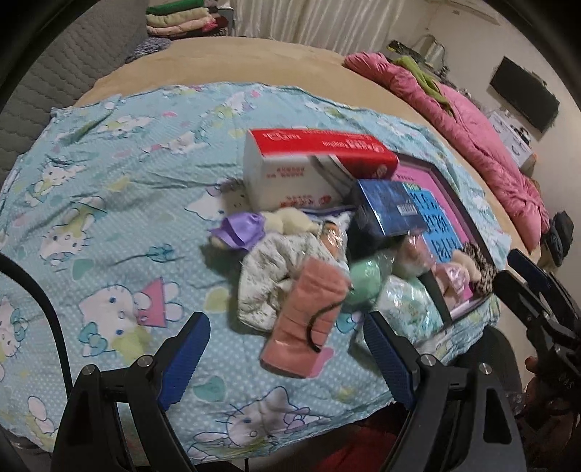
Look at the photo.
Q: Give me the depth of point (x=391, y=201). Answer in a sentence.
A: In camera coordinates, point (x=391, y=201) has a depth of 22.5 centimeters.
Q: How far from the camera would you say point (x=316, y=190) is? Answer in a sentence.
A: Along the camera's viewing axis, point (x=316, y=190) is 23.7 centimeters out.
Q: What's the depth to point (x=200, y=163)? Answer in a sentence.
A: The distance from the camera to point (x=200, y=163) is 27.2 centimeters.
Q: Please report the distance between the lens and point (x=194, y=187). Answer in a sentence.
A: Looking through the camera, point (x=194, y=187) is about 25.3 centimeters away.
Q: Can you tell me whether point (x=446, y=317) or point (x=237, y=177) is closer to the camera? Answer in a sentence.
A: Of point (x=446, y=317) and point (x=237, y=177), the lower depth value goes to point (x=446, y=317).
